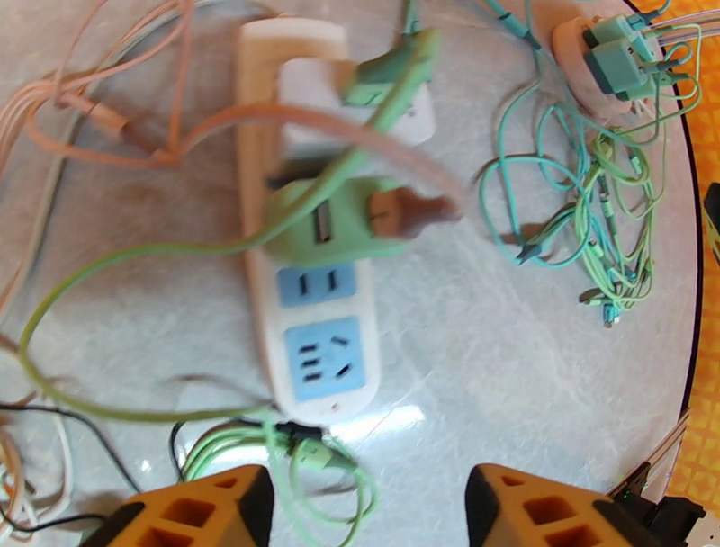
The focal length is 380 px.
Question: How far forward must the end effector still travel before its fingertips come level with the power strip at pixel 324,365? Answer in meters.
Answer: About 0.070 meters.

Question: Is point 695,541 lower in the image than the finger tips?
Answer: Yes.

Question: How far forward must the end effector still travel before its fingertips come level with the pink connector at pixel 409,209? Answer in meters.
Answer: About 0.039 meters.

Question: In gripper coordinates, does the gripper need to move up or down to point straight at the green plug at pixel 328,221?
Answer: To aim directly at the green plug at pixel 328,221, the end effector must shift, in its own frame, up.

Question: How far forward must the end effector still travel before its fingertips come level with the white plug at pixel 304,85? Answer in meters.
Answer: About 0.057 meters.

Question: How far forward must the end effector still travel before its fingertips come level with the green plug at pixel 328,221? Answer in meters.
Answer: About 0.052 meters.

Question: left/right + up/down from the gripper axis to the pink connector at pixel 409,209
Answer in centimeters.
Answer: In the tool frame, pointing the fingers straight at the pink connector at pixel 409,209 calls for a shift of 1.0 centimeters to the right and 5.7 centimeters up.

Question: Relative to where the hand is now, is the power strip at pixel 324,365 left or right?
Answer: Hmm, left.

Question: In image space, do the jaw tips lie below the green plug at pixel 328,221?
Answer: Yes.

